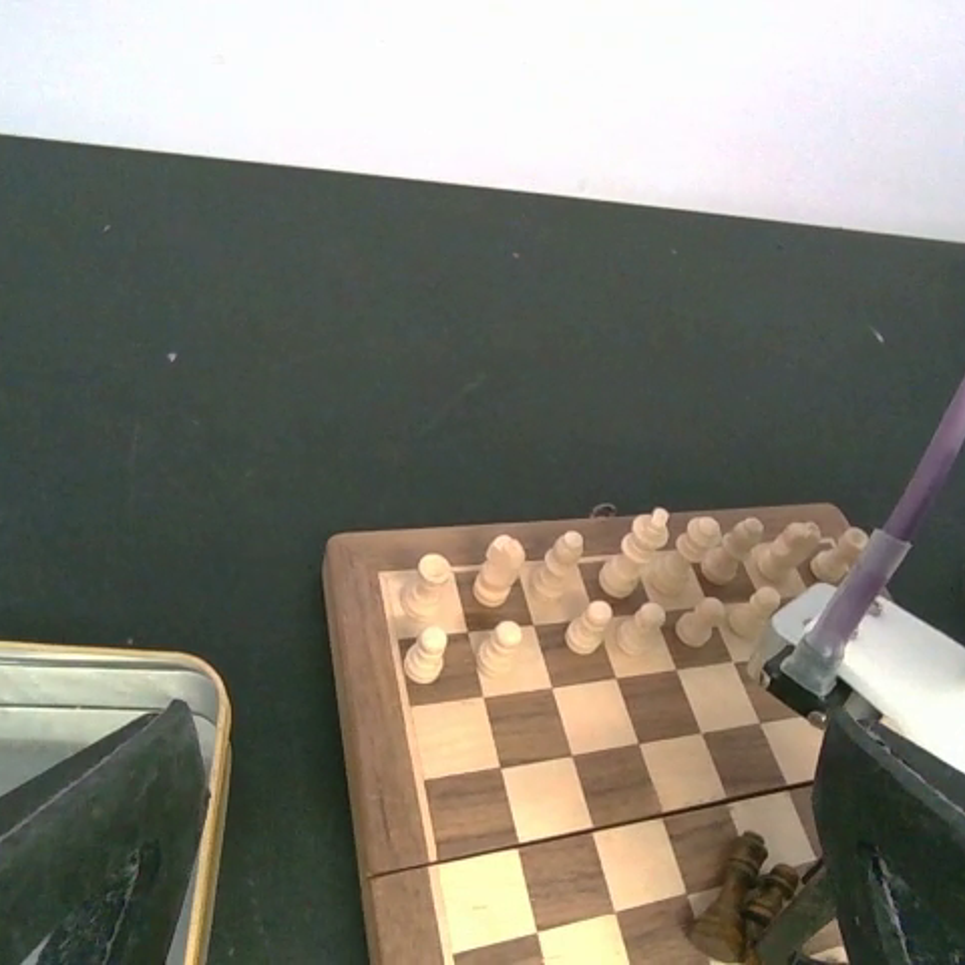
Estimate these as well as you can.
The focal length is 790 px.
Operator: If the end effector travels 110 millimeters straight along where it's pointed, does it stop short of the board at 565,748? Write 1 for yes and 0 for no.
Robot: 1
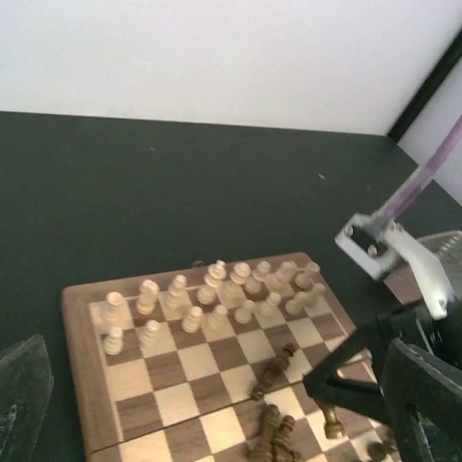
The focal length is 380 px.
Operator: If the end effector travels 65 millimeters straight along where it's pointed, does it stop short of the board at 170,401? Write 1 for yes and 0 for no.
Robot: 1
